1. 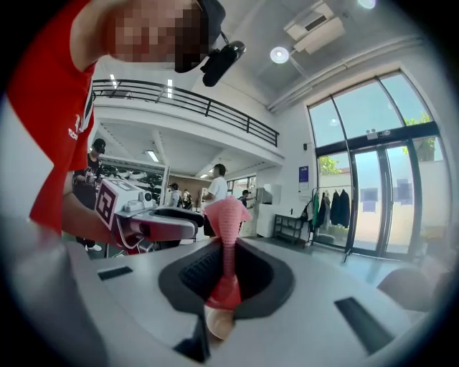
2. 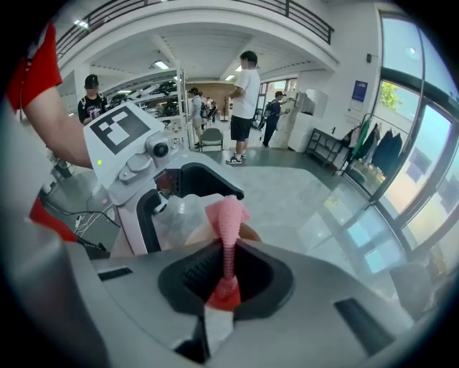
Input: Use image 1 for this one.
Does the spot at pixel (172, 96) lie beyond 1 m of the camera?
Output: yes
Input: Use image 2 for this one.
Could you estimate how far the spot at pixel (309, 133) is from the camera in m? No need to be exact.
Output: 2.4 m
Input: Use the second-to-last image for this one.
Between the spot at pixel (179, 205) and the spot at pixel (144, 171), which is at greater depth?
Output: the spot at pixel (179, 205)
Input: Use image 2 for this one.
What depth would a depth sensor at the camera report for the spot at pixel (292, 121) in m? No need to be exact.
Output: 2.9 m
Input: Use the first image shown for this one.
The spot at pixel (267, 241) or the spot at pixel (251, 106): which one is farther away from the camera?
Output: the spot at pixel (251, 106)
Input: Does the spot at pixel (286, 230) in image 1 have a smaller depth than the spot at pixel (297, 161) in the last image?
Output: no
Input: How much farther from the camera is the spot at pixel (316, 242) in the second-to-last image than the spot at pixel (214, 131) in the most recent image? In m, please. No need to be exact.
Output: 0.3 m
